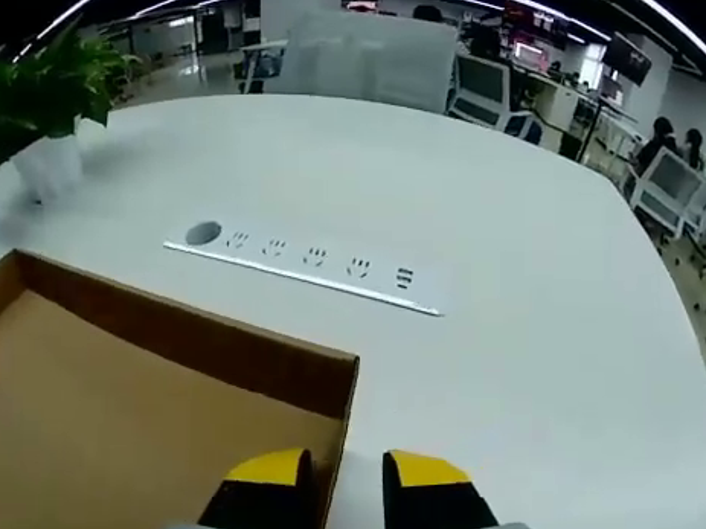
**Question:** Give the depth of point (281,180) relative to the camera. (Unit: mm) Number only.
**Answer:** 410

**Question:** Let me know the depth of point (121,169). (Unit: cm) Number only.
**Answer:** 46.0

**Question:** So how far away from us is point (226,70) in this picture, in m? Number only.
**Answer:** 4.116

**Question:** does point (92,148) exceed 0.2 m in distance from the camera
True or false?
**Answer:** true

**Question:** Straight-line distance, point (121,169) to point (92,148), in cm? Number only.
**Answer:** 29.8

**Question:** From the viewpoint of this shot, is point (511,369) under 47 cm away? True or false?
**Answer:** true

